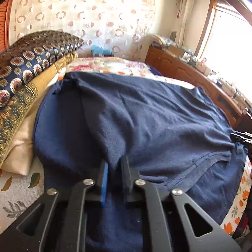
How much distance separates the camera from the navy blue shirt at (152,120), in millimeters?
179 mm.

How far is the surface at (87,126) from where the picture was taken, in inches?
5.5 in.

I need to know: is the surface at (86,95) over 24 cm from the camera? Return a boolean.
False

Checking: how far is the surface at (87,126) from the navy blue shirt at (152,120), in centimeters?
9.5 cm.

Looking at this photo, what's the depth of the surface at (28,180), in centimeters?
8.5 cm.

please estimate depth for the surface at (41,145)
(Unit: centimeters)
10.1 cm.

